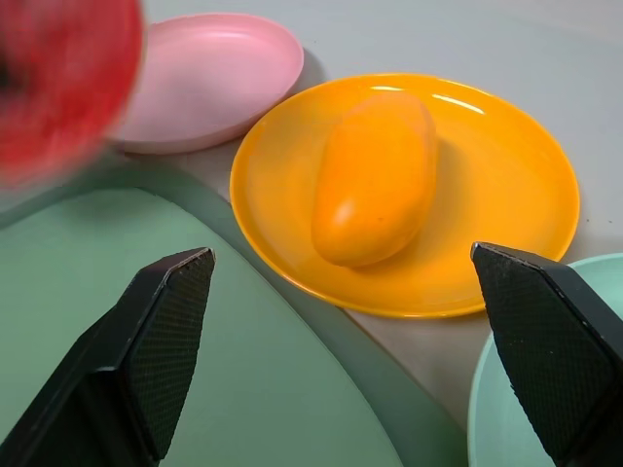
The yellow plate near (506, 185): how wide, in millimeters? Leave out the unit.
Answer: 188
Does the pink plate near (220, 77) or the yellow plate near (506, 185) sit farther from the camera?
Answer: pink plate
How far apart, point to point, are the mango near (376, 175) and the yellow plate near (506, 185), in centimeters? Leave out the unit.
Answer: 9.9
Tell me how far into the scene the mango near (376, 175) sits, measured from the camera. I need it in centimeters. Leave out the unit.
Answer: 17.9
